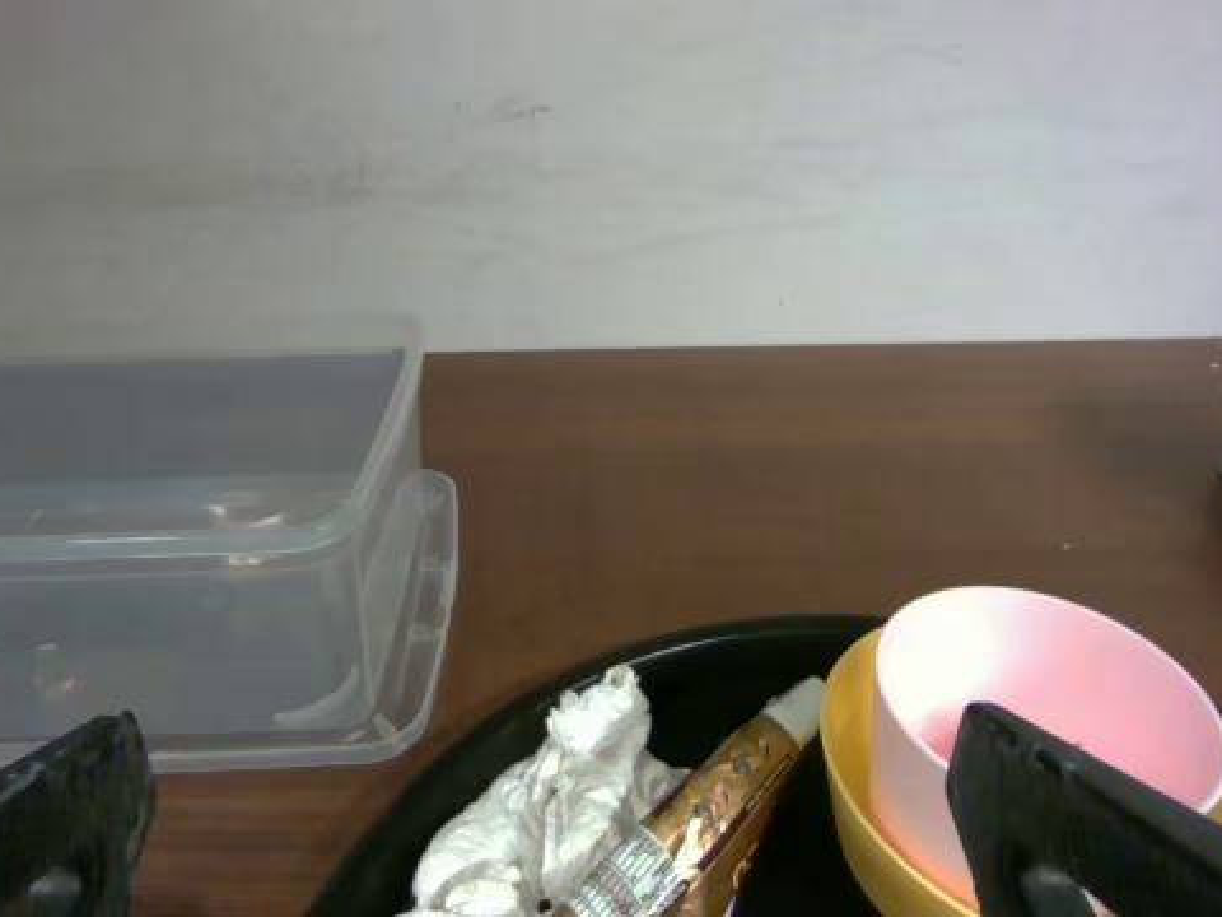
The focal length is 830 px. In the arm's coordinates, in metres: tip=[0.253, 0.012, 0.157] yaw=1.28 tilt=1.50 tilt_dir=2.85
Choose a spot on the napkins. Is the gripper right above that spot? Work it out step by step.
Napkins: pixel (556, 796)
Spot straight below the gripper: below the picture
Offset right in the picture ~ -0.004 m
Offset up in the picture ~ 0.107 m
Picture right, in the arm's axes = (cos(yaw), sin(yaw)) = (cos(1.28), sin(1.28)) = (0.287, 0.958)
Picture up, in the arm's axes = (-sin(yaw), cos(yaw)) = (-0.958, 0.287)
Move = offset right * picture right + offset up * picture up = -0.004 * (0.287, 0.958) + 0.107 * (-0.958, 0.287) = (-0.104, 0.027) m
Goal = tip + move = (0.253, 0.012) + (-0.104, 0.027) = (0.149, 0.039) m
Length of the move = sqrt((-0.104)**2 + 0.027**2) = 0.107 m
Lined up (within 0.02 m)? 0.107 >= 0.02, so no
